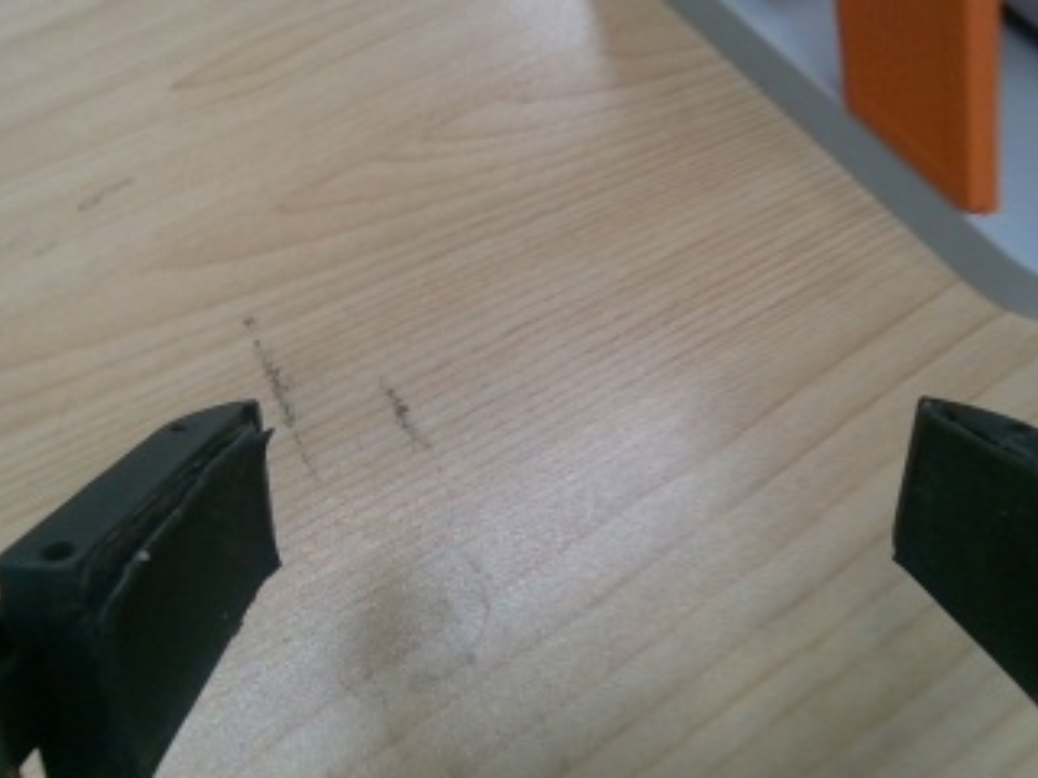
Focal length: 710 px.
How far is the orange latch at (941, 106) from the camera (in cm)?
14.3
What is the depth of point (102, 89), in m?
0.19
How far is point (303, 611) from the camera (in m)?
0.13
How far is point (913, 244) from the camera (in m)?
0.16
